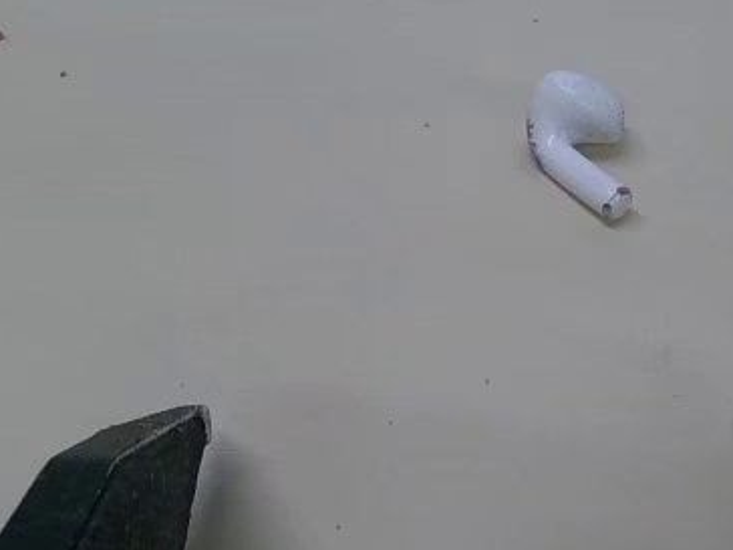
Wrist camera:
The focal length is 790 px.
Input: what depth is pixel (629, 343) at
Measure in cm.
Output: 11.1 cm
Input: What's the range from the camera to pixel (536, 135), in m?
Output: 0.134 m
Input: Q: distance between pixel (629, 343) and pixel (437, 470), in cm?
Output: 3.5 cm
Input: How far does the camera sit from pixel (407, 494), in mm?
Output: 99 mm
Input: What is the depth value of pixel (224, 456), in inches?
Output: 4.1 in
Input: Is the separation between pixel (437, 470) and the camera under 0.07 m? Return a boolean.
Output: False
